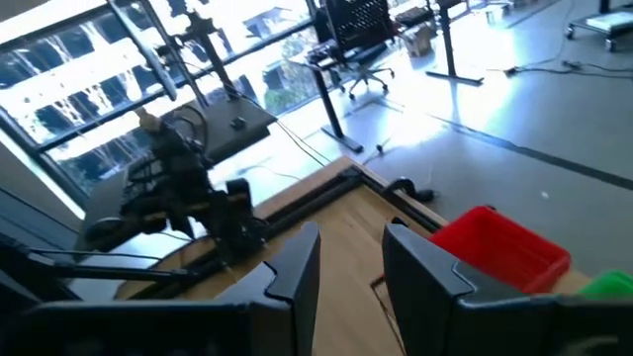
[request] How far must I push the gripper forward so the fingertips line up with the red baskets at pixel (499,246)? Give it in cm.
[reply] 23.7
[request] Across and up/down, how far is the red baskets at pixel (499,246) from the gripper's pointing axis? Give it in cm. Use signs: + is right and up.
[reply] +20.4, -15.6
